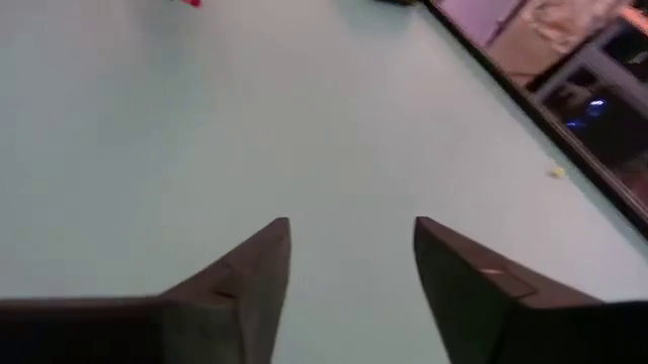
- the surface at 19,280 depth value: 14.1 cm
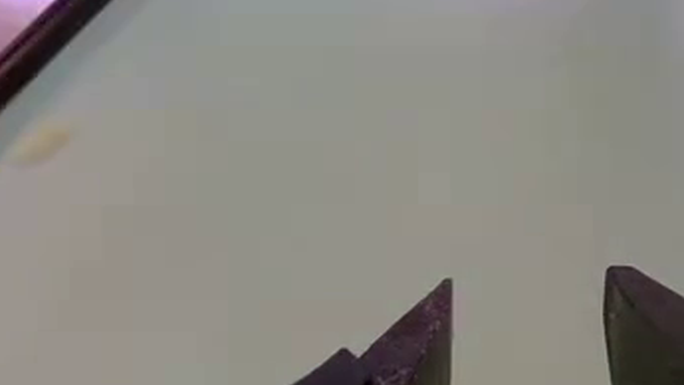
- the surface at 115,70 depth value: 43.7 cm
